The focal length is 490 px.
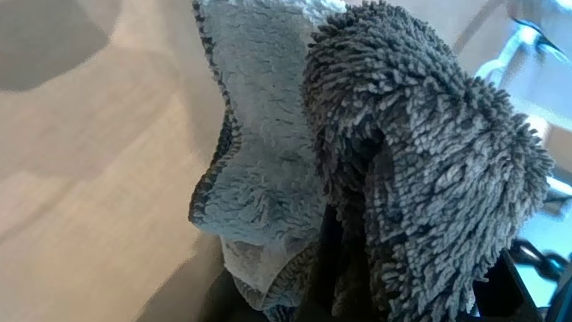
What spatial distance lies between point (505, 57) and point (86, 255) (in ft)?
3.43

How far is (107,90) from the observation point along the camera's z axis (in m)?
0.38

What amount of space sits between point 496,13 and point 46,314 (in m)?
0.94

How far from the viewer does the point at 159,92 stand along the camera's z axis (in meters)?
0.42

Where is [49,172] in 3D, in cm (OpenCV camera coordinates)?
(-16.4, 0.9, 37.1)

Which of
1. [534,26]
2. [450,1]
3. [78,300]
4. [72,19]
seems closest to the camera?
[72,19]

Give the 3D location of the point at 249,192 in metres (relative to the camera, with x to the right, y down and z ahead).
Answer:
(-0.010, 0.010, 0.152)

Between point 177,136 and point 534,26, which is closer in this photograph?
point 177,136

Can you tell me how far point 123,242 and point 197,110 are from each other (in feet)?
0.43

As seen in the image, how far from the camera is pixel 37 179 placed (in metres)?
0.37

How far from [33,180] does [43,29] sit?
0.10m

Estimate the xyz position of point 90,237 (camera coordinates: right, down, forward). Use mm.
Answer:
(-156, 63, 421)

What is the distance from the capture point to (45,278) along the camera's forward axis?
15.81 inches

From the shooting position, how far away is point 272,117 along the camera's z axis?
0.466 ft

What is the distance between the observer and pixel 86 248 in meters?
0.42

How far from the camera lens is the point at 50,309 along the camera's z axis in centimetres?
41.6

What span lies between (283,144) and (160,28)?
277 millimetres

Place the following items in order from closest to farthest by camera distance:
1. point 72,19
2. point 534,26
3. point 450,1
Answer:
point 72,19 < point 450,1 < point 534,26

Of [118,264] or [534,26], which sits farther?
[534,26]

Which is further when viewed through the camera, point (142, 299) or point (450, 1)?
point (450, 1)

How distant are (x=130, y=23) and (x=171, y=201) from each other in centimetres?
16.7

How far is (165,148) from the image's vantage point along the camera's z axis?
442 millimetres

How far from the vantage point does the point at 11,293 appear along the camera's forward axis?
382mm
